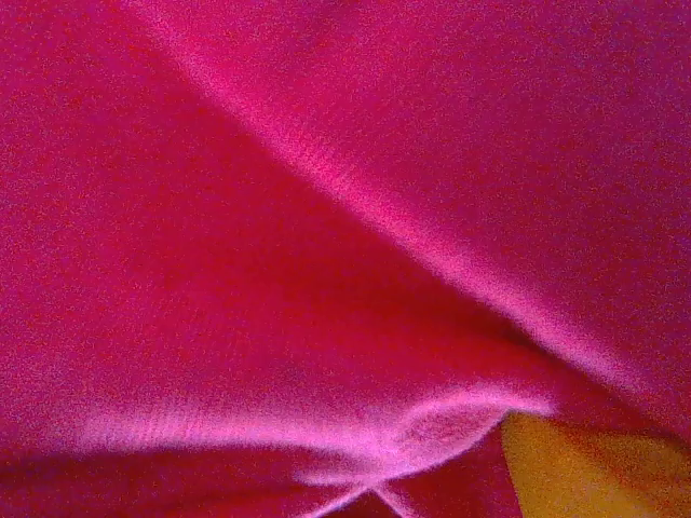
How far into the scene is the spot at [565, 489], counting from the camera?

6.8 cm

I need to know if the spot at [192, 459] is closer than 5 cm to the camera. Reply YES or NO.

NO

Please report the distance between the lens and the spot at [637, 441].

7.0 cm

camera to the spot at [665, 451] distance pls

6.7 cm

